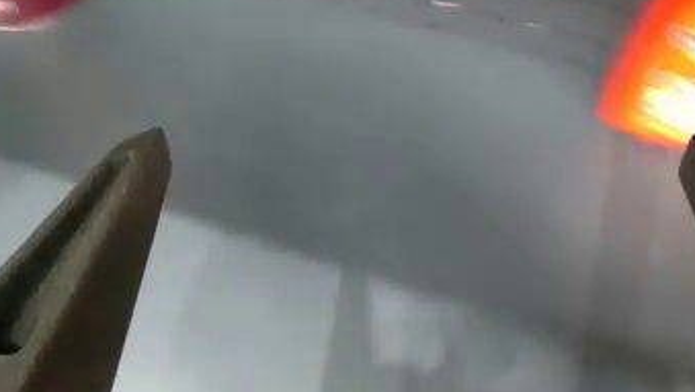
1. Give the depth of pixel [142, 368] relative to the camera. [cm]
29.4 cm.
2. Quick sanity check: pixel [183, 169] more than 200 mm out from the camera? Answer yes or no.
Yes.
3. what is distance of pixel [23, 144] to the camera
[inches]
14.1 in.
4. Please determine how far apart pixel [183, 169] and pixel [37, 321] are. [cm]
27.1 cm.
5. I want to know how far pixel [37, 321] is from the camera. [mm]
83 mm.
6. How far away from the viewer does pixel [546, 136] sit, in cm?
35.5 cm.
